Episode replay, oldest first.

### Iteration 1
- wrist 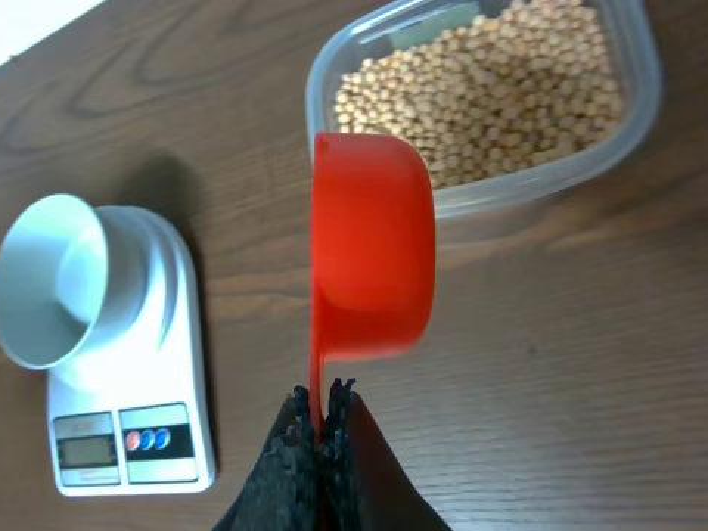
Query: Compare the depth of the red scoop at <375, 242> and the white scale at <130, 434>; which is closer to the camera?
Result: the red scoop
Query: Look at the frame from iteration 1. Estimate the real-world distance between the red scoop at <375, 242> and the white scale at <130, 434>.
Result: 32.5 centimeters
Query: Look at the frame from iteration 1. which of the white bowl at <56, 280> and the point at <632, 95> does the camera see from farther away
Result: the white bowl at <56, 280>

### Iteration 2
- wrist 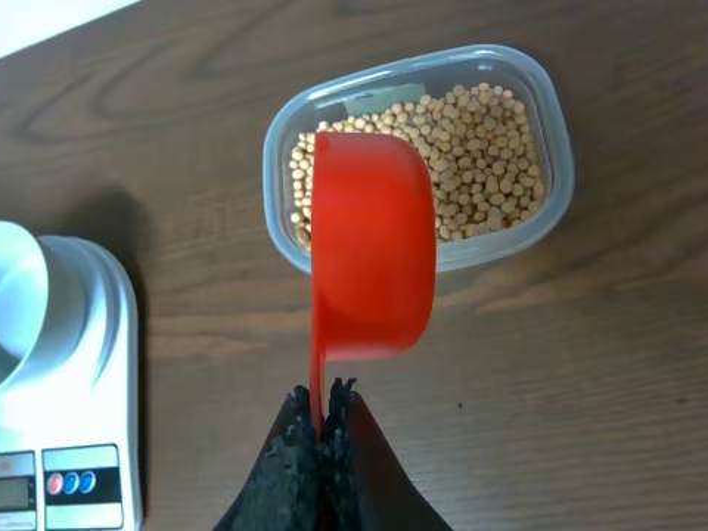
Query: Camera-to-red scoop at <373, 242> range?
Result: 9.6 centimeters
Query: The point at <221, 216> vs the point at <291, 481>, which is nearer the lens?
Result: the point at <291, 481>
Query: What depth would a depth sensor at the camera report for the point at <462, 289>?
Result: 30.4 centimeters

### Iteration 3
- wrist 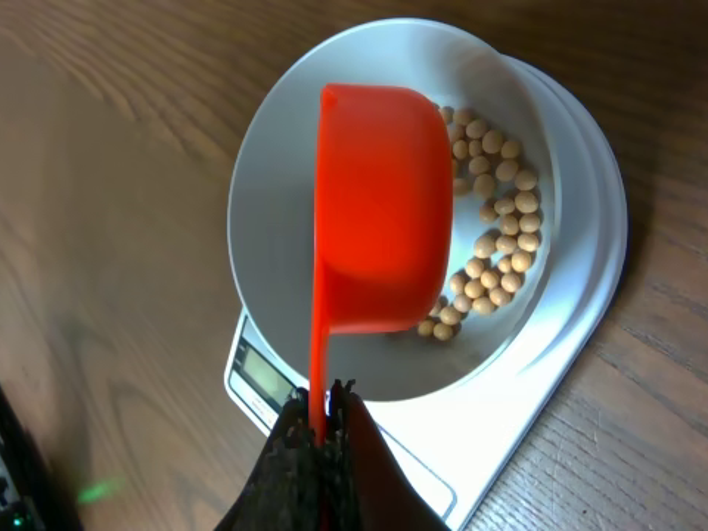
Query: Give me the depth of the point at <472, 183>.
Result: 17.1 centimeters

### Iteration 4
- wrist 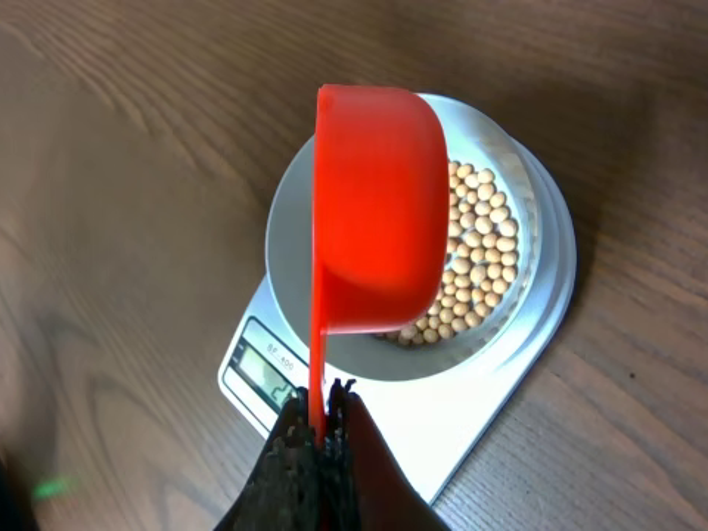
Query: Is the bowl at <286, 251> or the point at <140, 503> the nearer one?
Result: the bowl at <286, 251>
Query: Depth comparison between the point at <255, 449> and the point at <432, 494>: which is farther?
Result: the point at <255, 449>
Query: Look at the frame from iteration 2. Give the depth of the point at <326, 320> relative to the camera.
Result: 9.4 centimeters
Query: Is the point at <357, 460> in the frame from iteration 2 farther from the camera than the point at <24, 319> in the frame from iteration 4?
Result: nope
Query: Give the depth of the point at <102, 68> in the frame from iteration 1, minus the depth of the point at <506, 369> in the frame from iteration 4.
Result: 21.3 centimeters
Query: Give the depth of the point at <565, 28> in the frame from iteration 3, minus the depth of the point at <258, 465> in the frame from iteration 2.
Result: 12.8 centimeters
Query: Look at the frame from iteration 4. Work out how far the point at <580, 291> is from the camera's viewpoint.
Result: 24.0 centimeters
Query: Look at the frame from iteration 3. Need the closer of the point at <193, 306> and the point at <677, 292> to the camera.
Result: the point at <677, 292>
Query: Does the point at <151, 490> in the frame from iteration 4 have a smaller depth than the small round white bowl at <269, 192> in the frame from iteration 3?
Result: nope
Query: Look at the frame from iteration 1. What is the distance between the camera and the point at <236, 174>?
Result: 36.4 centimeters
